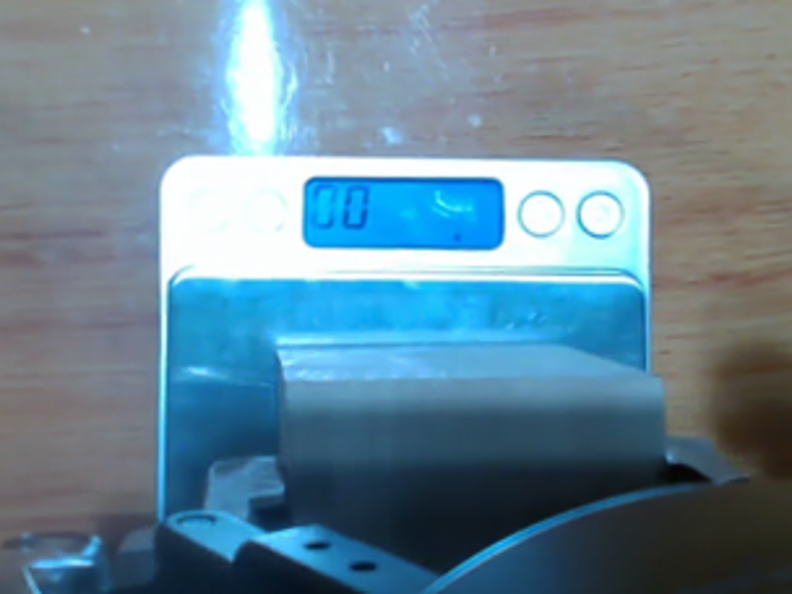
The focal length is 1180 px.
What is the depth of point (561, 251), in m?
0.254
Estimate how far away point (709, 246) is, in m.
0.263
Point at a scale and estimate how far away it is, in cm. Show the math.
Position in the image: (360, 256)
Edges: (162, 337), (650, 337)
Apparent size = 650 - 162 = 488 px
True size: about 10.4 cm
Depth = focal length * true size / apparent size = 1180 * 10.4 / 488 = 25.1 cm
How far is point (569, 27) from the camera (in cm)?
26.6
